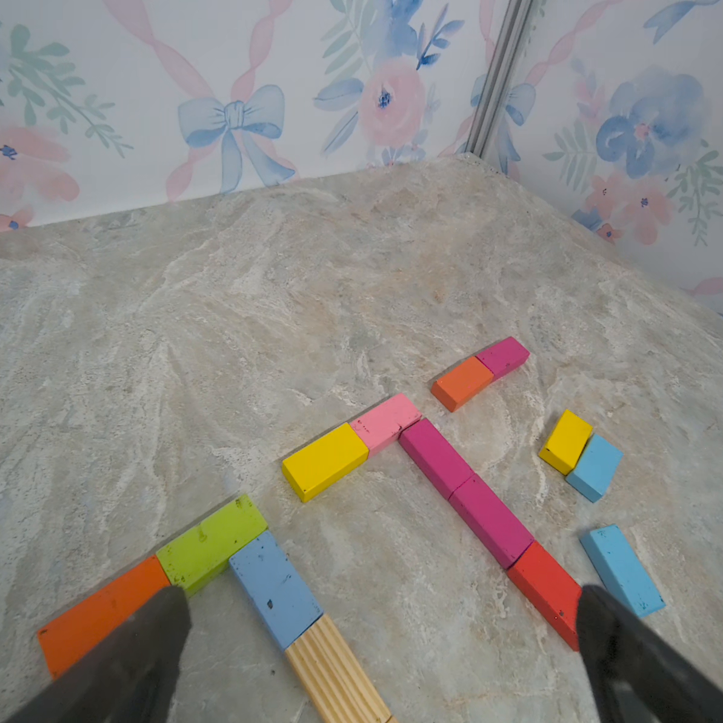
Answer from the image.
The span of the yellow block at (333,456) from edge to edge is 3 cm.
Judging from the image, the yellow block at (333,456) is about 6 cm long.
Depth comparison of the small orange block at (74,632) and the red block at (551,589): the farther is the red block.
